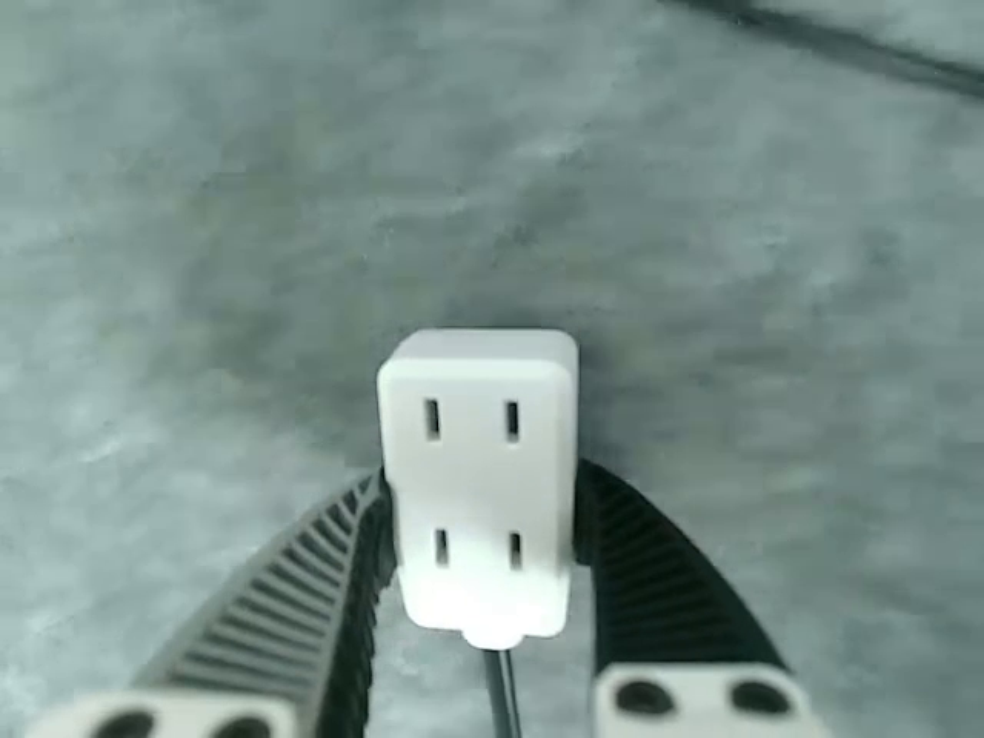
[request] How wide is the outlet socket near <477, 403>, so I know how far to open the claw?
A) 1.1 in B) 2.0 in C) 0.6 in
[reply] A)
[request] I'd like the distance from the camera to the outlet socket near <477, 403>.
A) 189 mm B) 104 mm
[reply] B)
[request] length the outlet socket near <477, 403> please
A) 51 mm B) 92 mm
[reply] A)
